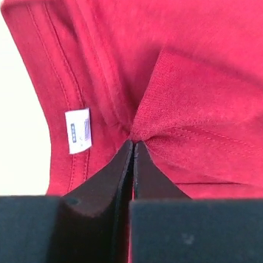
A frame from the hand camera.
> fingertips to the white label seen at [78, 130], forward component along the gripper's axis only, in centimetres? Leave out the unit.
3
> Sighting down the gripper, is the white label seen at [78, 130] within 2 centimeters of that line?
no
